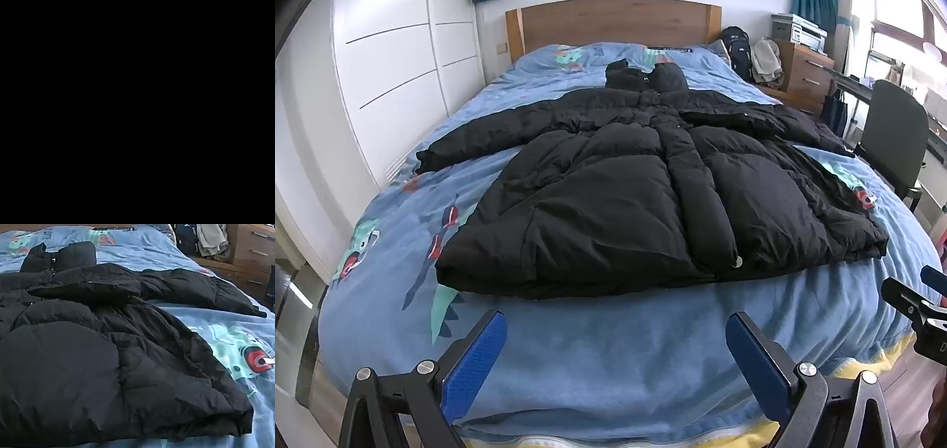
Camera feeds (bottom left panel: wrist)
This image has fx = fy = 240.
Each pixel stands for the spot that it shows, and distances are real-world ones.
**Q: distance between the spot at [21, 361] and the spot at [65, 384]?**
2 in

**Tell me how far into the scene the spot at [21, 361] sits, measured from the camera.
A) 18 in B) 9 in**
B)

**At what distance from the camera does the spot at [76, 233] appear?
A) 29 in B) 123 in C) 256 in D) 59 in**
D)

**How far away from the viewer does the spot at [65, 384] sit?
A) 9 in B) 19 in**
A)

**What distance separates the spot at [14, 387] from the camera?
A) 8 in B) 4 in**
A)

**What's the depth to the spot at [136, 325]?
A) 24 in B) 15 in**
B)

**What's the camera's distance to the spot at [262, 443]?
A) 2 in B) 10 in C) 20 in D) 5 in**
B)

